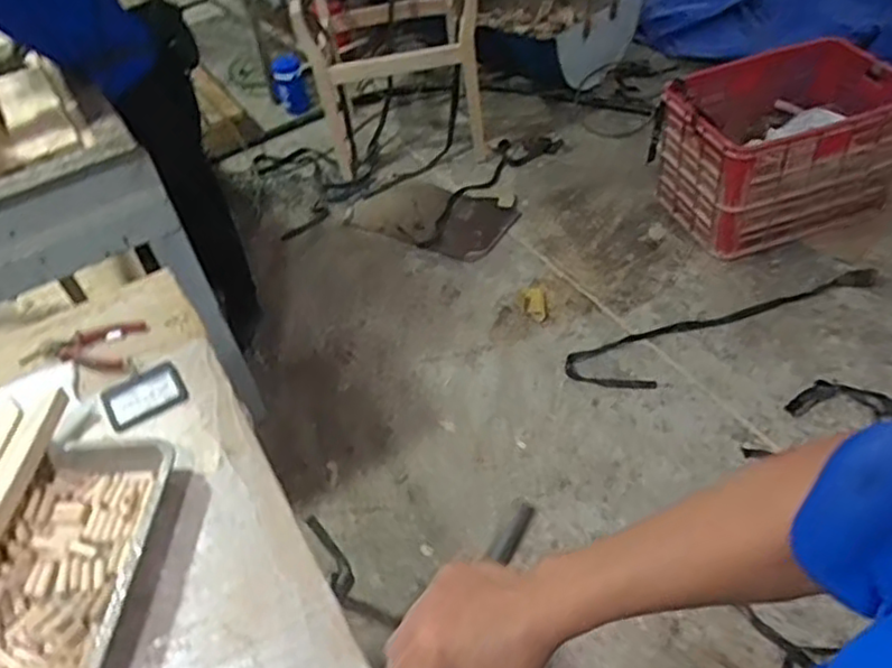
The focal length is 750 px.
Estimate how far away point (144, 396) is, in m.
1.01
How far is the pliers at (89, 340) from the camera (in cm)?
108.5
